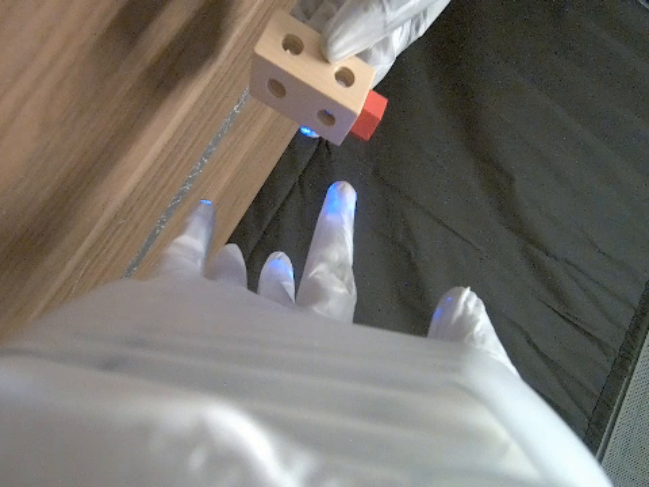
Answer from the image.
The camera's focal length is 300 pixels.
> distance camera the point at 96,130
0.189 m.
> Looking at this photo, is the point at 310,213 farther from the camera than the point at 257,165? (Y/N)
Y.
> Say which is nearer to the lens: the point at 510,141 or the point at 95,102.
The point at 95,102.
> The point at 399,71 or the point at 195,129, farther from camera?
The point at 399,71.
> Q: distance between the point at 257,165 and the point at 95,102?
0.344 m.
> The point at 510,141 to the point at 310,213, how far?
0.470 m.
